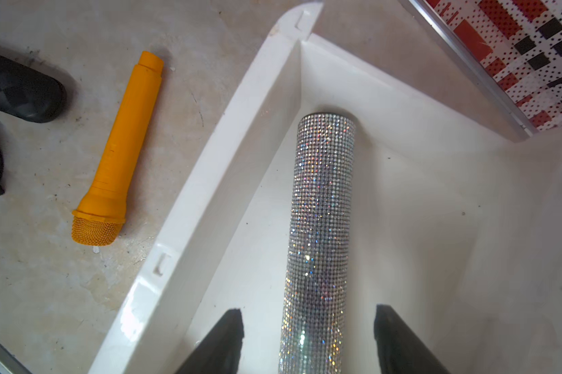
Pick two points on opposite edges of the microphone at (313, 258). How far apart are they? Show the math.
Actual span ~ 3.9 cm
Edges: (287, 257), (347, 261)
Span in the image = sqrt((347 - 287)**2 + (261 - 257)**2) = 60 px
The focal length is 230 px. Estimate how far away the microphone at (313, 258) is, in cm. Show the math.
Depth = focal length * actual span / span in the image = 230 * 3.9 / 60 = 14.9 cm
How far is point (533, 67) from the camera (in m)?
0.335
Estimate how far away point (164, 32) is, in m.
0.331
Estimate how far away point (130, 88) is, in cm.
29.5
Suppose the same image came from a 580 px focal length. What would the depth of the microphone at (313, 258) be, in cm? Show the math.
Depth = focal length * actual span / span in the image = 580 * 3.9 / 60 = 37.7 cm
